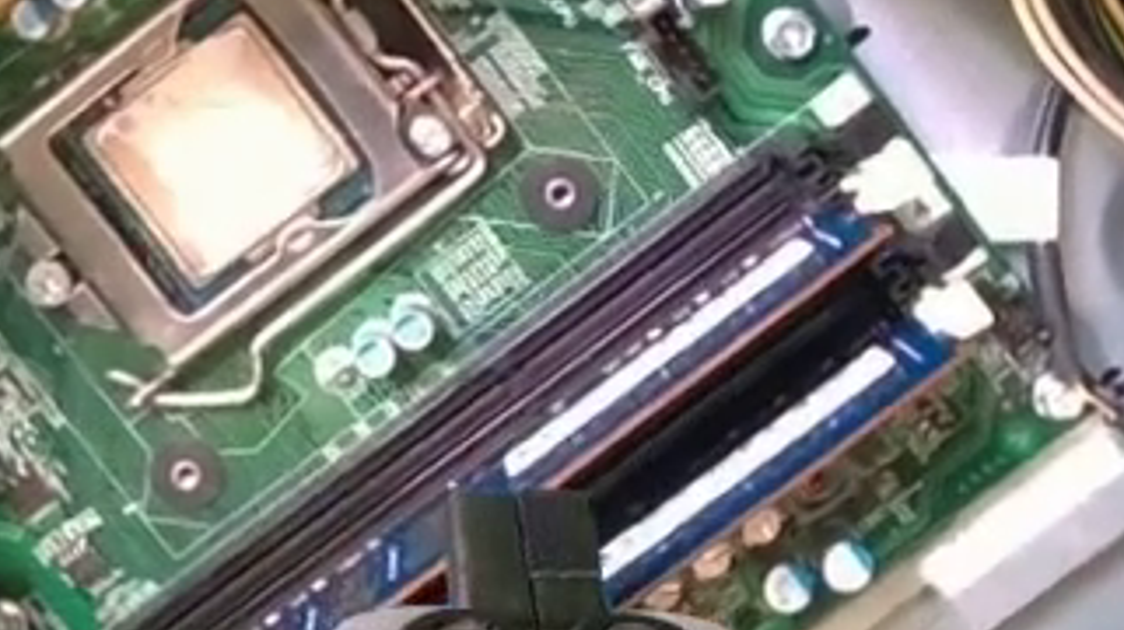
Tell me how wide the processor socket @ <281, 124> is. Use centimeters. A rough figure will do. about 7 cm
